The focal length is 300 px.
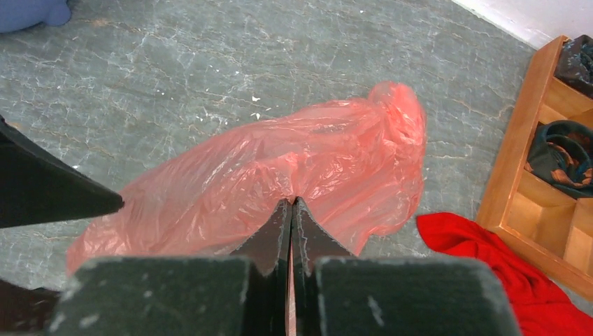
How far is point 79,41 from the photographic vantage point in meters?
0.387

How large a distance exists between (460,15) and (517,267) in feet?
1.334

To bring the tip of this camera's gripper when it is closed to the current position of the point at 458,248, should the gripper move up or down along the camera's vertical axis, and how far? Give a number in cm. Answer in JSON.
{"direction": "down", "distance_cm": 8.1}

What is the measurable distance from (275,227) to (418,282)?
0.239ft

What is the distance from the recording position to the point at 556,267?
36.9 cm

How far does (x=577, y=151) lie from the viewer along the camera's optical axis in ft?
1.314

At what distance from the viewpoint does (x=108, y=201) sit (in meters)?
0.200

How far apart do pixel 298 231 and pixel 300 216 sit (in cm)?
1.5

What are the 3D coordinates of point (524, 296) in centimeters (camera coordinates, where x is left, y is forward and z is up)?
(-27.9, 36.3, -15.4)

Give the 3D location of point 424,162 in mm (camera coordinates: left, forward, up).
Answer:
(-179, 419, 10)

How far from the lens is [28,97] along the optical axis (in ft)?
1.173

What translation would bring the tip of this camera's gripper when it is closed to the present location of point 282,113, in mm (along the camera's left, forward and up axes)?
(15, 255, 90)

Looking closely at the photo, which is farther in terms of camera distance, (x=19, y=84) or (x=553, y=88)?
(x=553, y=88)

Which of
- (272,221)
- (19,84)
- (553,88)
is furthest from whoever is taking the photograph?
(553,88)

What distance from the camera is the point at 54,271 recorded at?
0.313 meters

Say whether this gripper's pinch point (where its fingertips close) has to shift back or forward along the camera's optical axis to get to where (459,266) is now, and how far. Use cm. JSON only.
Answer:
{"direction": "back", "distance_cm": 11.7}

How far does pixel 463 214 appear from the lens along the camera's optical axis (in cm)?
40.7

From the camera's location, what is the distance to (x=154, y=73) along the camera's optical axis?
39.1 cm

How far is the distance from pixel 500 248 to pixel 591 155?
0.178 metres

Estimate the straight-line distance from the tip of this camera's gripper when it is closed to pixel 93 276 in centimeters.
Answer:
11.9

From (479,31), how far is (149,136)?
0.542 m

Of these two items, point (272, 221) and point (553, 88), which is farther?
point (553, 88)

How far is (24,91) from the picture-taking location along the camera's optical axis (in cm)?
35.9

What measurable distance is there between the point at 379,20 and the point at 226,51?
0.246 m

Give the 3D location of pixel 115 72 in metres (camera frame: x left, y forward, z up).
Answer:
(0.229, 0.383, 0.123)

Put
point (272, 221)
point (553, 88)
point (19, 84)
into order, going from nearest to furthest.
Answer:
1. point (272, 221)
2. point (19, 84)
3. point (553, 88)

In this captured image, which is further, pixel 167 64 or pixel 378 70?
pixel 378 70
